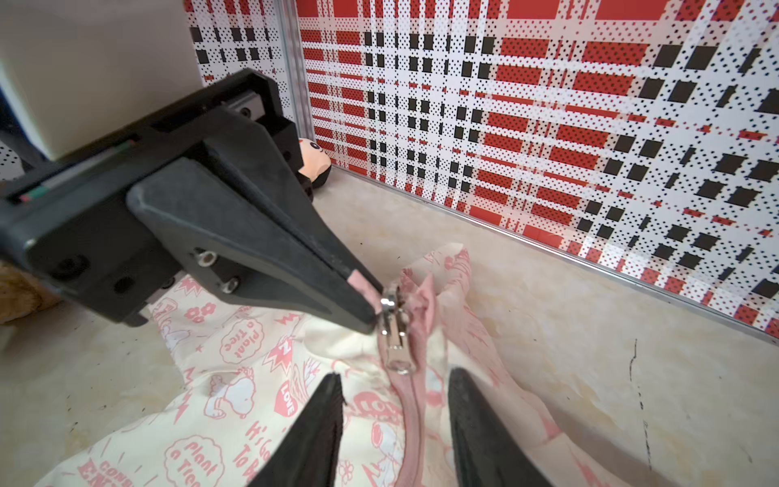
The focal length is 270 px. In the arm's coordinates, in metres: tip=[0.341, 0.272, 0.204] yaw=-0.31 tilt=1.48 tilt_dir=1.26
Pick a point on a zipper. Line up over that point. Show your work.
Zipper: at (396, 352)
Where the gripper would land: below the image
Gap right in the image ≈ 0.002 m
Gap up in the image ≈ 0.014 m
Image right, in the arm's axes = (cos(yaw), sin(yaw)) = (cos(-0.31), sin(-0.31)) = (0.952, -0.305)
Image up, in the arm's axes = (-sin(yaw), cos(yaw)) = (0.305, 0.952)
Move = gap right × image right + gap up × image up = 0.002 × (0.952, -0.305) + 0.014 × (0.305, 0.952) = (0.006, 0.013) m
New position = tip + move = (0.341, 0.272) + (0.006, 0.013) = (0.347, 0.285) m
Distance to move = √(0.006² + 0.013²) = 0.014 m
Lined up before the move (within 0.02 m)? 0.014 < 0.02, so yes
